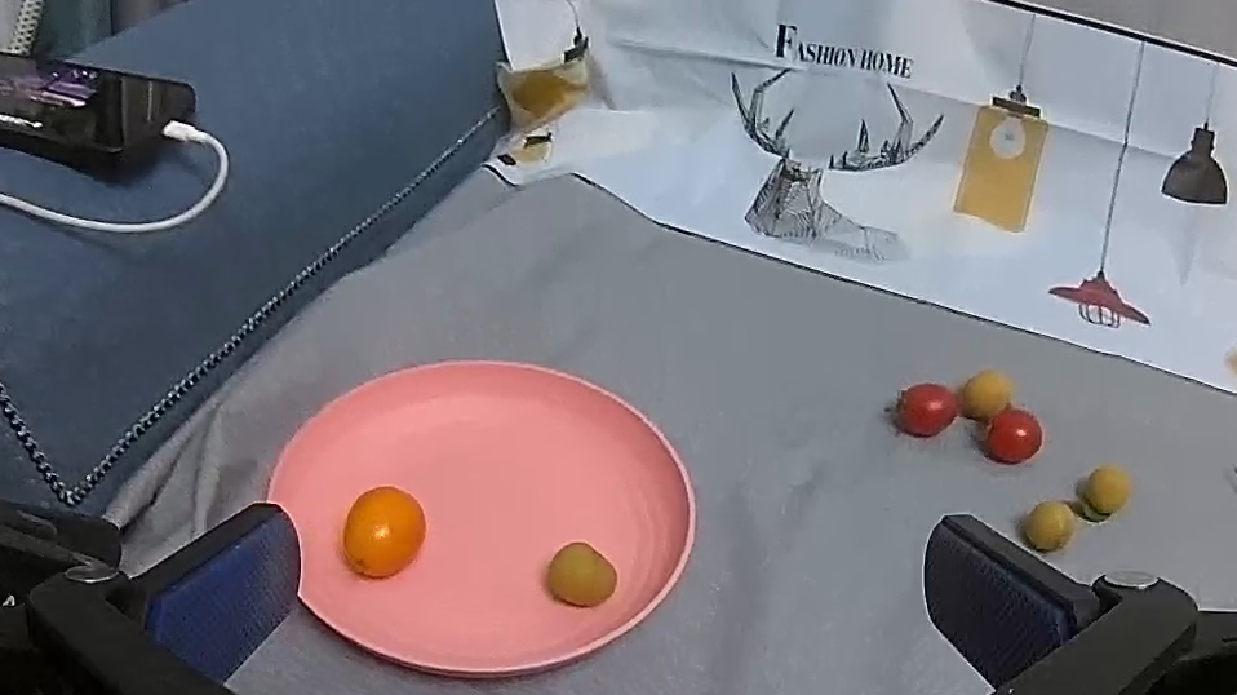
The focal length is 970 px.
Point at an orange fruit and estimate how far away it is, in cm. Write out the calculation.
Position in the image: (381, 530)
Opposite edges: (384, 487), (384, 578)
Apparent size = 578 - 487 = 91 px
Physical size ≈ 4.1 cm
Depth = focal length · physical size / apparent size = 970 · 4.1 / 91 = 43.7 cm
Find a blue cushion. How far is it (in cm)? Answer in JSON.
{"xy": [44, 354], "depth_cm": 36.7}
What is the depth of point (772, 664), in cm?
39.7
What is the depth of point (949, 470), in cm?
50.9
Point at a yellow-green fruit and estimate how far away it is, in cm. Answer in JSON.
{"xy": [582, 576], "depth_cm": 40.8}
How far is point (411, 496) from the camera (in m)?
0.427
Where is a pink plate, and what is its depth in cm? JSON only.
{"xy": [518, 460], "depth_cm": 48.4}
